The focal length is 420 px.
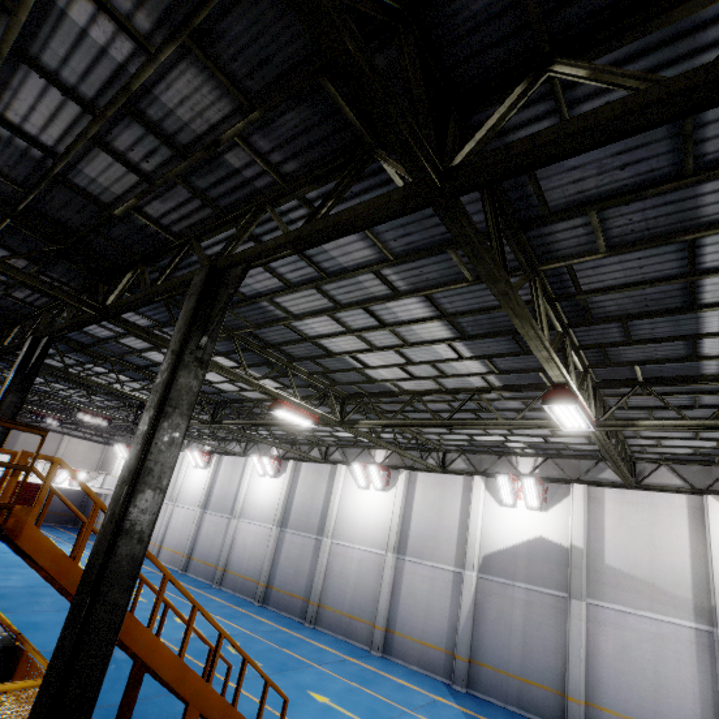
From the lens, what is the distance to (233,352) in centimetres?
1241

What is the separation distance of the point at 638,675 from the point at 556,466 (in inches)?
272

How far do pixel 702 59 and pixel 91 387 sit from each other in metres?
25.1

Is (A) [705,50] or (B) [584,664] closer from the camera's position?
(A) [705,50]

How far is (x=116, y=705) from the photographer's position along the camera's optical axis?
9776 millimetres

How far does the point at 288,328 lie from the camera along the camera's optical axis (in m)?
10.2

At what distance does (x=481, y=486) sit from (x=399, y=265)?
530 inches

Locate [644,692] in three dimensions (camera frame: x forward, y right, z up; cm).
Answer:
(1200, 876, -1024)

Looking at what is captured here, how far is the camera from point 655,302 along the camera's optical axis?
6518mm

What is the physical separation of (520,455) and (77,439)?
41.7 metres

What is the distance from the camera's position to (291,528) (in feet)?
76.5

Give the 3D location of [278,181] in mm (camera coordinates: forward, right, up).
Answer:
(5820, -1091, 2391)

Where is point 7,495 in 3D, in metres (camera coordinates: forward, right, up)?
(5.72, -4.77, -1.86)

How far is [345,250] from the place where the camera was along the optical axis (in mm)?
6918

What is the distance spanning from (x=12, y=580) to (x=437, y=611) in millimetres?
18842

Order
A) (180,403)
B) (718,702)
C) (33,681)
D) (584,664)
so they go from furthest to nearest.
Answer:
1. (584,664)
2. (718,702)
3. (33,681)
4. (180,403)

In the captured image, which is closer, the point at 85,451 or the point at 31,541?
the point at 31,541

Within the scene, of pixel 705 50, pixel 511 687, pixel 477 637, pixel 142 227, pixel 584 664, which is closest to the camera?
pixel 705 50

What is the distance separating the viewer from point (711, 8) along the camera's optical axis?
3.23m

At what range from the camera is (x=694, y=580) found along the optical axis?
12.4 meters

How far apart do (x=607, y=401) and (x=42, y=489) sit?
11875mm

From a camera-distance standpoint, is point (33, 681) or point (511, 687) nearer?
point (33, 681)

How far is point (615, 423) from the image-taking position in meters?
8.88
